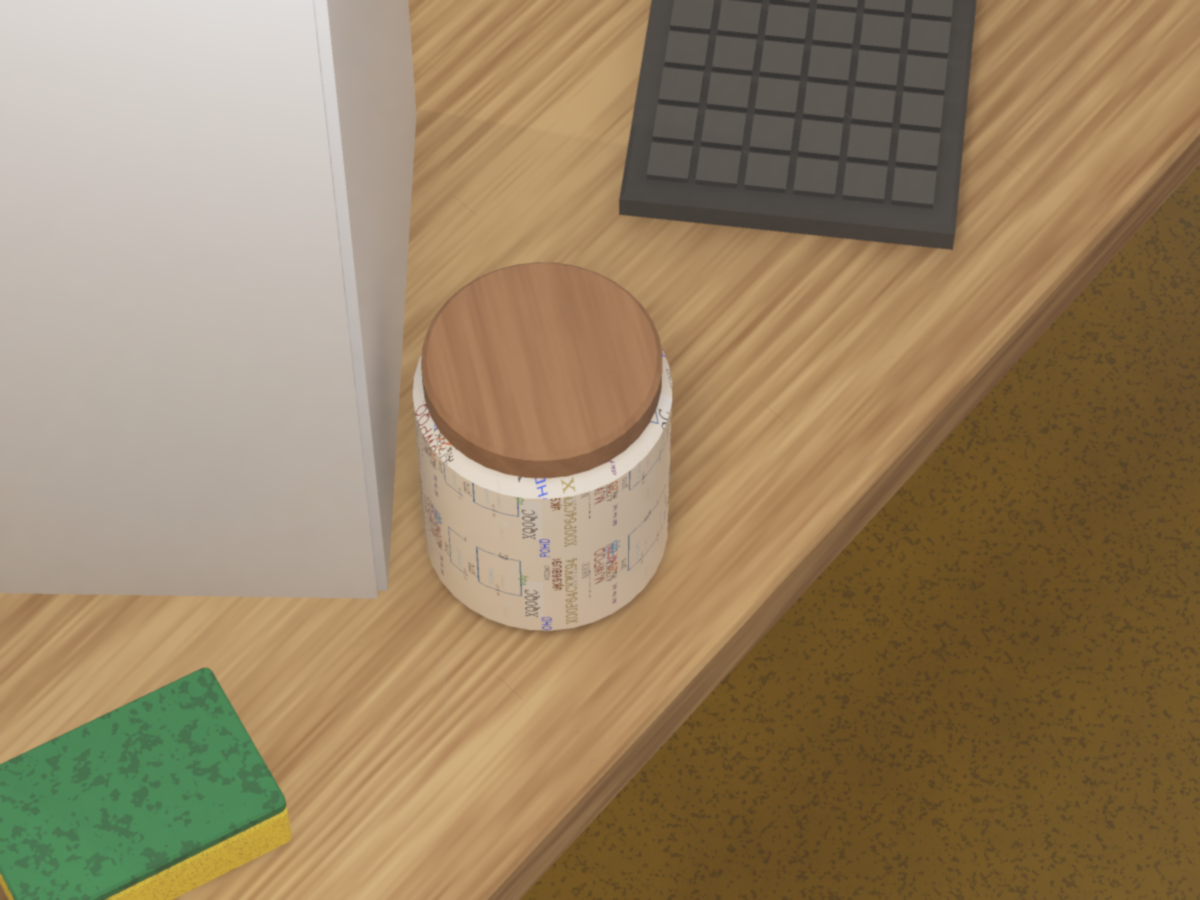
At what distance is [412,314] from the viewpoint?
4.173ft

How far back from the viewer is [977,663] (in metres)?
1.899

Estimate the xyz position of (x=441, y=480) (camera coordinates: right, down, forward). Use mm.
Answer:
(-54, 10, 1137)

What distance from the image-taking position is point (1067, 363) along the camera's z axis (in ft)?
6.606

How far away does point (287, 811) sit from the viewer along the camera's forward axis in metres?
1.133

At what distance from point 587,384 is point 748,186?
0.645 feet

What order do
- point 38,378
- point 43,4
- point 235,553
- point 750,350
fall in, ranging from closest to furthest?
point 43,4
point 38,378
point 235,553
point 750,350

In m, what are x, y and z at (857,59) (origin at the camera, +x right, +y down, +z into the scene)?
(0.102, -0.155, 1.323)

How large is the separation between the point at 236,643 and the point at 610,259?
217mm

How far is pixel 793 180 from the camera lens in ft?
4.232

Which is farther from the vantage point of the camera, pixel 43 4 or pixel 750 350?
pixel 750 350

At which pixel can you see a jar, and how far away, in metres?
(543,445), 1.103 metres

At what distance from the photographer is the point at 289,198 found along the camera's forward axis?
1.006 m

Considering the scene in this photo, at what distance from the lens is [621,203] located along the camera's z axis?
50.77 inches

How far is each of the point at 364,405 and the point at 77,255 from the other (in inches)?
4.72

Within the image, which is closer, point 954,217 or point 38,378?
point 38,378

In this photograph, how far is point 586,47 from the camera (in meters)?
1.345

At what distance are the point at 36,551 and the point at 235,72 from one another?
28.2 centimetres
